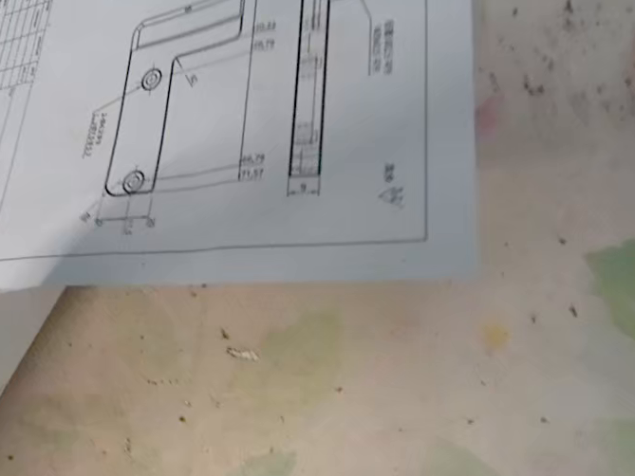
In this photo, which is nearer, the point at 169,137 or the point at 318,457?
the point at 318,457

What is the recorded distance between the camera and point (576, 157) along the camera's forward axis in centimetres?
22.1

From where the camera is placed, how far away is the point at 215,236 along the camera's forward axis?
24.4 cm

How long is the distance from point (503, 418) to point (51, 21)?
0.24 meters

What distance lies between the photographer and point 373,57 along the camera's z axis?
0.795ft

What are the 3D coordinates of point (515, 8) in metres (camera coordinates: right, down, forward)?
(0.059, -0.068, 0.234)

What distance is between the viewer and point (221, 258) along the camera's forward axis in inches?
9.51

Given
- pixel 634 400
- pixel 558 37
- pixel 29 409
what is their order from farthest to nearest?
pixel 29 409 → pixel 558 37 → pixel 634 400

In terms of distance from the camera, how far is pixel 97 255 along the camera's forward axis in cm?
25.4

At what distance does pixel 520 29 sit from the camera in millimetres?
233

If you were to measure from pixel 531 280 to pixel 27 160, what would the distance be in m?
0.21

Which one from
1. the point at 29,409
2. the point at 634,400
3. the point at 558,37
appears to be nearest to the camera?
the point at 634,400

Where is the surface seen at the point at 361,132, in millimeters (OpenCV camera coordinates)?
(12, -34, 238)

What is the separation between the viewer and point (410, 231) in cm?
22.7

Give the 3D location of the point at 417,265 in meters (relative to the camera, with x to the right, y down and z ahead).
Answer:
(0.029, 0.009, 0.225)

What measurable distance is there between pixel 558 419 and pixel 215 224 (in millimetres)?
124

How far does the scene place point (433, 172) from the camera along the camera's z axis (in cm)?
23.0

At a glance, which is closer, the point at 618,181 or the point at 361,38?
the point at 618,181

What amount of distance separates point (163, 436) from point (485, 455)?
0.11 metres

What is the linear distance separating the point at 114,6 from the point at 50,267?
113 mm

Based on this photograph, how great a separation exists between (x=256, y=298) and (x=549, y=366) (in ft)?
0.30

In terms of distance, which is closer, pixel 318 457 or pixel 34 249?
pixel 318 457

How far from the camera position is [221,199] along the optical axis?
24.6 cm
